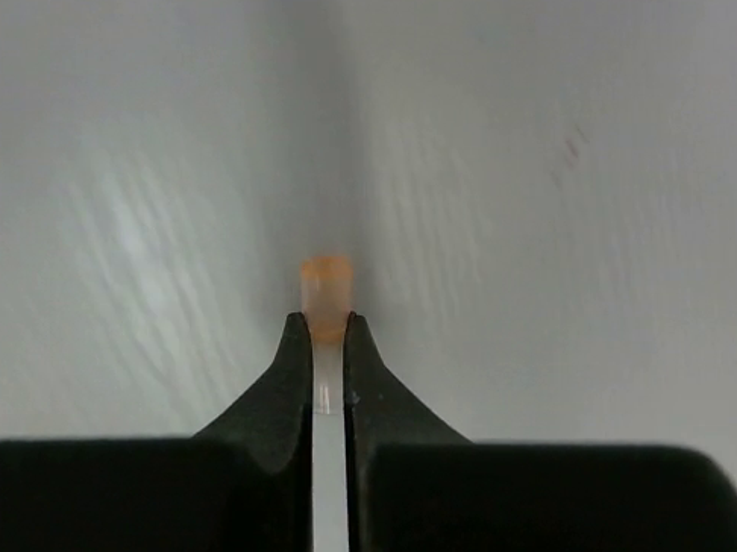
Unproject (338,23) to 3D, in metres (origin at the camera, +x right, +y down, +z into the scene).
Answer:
(-0.007, -0.057, 0.130)

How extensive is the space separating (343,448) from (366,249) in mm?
83

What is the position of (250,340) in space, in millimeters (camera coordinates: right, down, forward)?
(-31, 17, 156)

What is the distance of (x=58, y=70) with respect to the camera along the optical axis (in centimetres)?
12.6

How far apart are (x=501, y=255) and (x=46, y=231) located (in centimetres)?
11.4

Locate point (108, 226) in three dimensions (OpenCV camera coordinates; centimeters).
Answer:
(-6.3, -1.2, 14.1)

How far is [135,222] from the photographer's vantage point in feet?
0.462

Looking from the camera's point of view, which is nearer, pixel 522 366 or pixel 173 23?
pixel 173 23

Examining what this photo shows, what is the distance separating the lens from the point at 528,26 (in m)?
0.135

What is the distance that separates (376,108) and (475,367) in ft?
0.248

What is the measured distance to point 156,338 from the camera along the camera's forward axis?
15.3 cm

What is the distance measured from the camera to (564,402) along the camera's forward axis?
0.174 metres

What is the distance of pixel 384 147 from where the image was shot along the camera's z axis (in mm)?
141

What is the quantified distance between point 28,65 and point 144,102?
0.087ft

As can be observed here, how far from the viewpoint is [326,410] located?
0.088 meters

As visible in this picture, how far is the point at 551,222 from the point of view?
153 mm

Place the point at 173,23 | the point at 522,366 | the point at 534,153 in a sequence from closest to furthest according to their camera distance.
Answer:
the point at 173,23 < the point at 534,153 < the point at 522,366

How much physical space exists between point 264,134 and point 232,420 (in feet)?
0.248

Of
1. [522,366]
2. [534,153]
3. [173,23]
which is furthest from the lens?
[522,366]

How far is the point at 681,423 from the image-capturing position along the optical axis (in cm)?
18.2

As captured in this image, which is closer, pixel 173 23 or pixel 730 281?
pixel 173 23

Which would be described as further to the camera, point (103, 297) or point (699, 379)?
point (699, 379)
